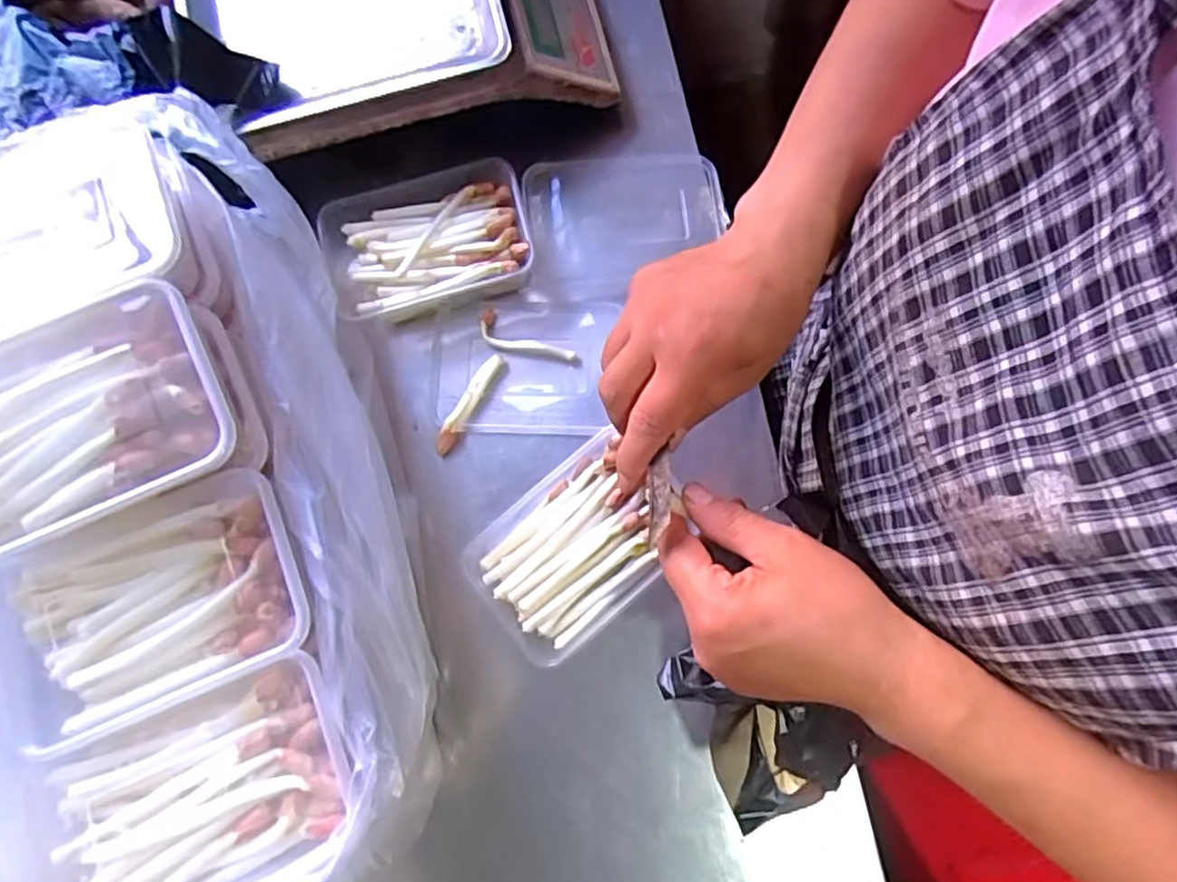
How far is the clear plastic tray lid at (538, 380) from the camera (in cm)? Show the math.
Opposite edges: (439, 370), (599, 370)
Real size ≈ 13.6 cm
Size in pixels = 599 − 439 = 160 px
Focal length ≈ 680 px
Distance from the camera = focal length × real size ÷ size in pixels = 680 × 13.6 ÷ 160 = 57.8 cm
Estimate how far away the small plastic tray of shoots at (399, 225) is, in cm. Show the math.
Opposite edges: (335, 276), (526, 222)
Real size ≈ 16.4 cm
Size in pixels = √((526 − 335)² + (276 − 222)²) = 198 px
Distance from the camera = focal length × real size ÷ size in pixels = 680 × 16.4 ÷ 198 = 56.3 cm
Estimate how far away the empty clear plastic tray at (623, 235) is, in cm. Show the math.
Opposite edges: (526, 219), (728, 219)
Real size ≈ 17.3 cm
Size in pixels = 728 − 526 = 202 px
Distance from the camera = focal length × real size ÷ size in pixels = 680 × 17.3 ÷ 202 = 58.2 cm
